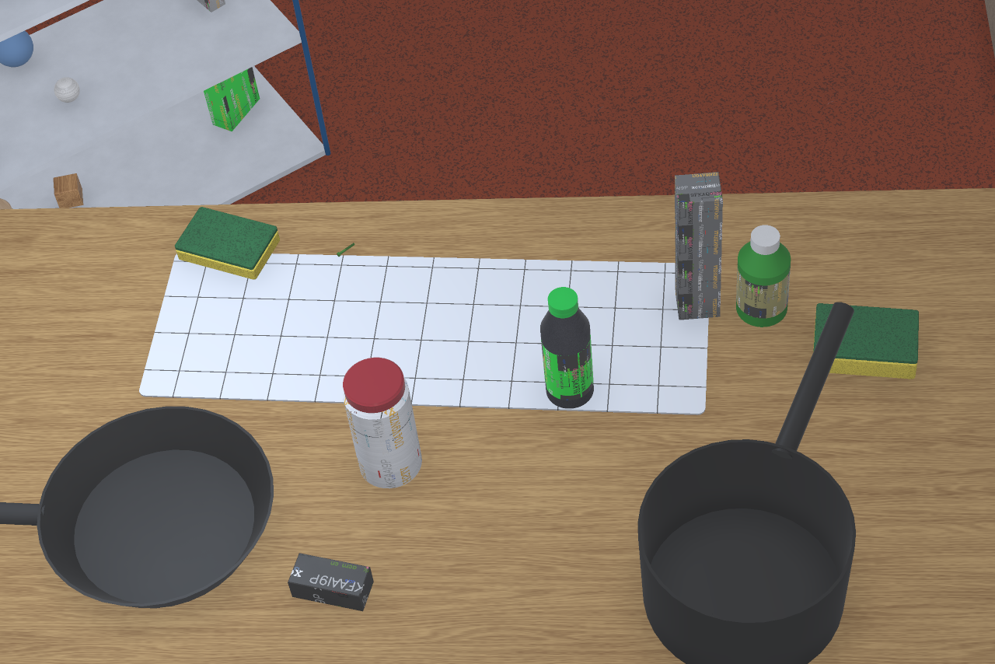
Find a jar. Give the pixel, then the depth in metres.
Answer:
[382, 422], 1.833 metres

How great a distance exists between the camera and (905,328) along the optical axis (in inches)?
77.37

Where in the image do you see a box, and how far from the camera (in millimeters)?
(330, 581), 1830 millimeters

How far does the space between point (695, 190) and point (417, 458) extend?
1.287 feet

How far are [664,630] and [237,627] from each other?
0.419 metres

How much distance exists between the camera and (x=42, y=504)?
189.6cm

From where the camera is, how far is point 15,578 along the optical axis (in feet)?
6.220

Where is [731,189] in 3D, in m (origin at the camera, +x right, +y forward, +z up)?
(0.391, 3.132, 0.238)

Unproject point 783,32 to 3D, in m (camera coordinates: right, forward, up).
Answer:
(0.513, 3.359, 0.536)

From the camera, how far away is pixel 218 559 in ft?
6.190

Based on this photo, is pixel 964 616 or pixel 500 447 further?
pixel 500 447

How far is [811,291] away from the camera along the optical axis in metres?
2.048

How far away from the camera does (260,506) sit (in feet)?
6.243

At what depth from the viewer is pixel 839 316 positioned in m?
1.842

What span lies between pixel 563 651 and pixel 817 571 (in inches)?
10.25

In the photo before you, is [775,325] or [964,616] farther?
[775,325]

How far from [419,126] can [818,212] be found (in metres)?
1.286

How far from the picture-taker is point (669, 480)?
179.6 centimetres
